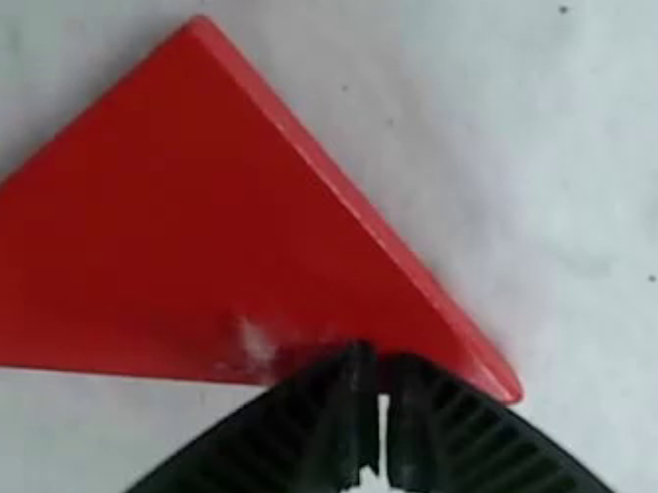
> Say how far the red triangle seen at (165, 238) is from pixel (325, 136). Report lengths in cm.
Approx. 2.5 cm.
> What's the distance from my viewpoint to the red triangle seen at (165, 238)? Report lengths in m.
Approx. 0.115 m.
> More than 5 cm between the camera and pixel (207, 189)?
Yes.
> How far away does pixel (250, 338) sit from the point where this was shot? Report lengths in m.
Approx. 0.121 m.
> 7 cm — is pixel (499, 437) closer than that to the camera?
No.
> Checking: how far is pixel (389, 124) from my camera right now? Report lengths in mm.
Approx. 119 mm.
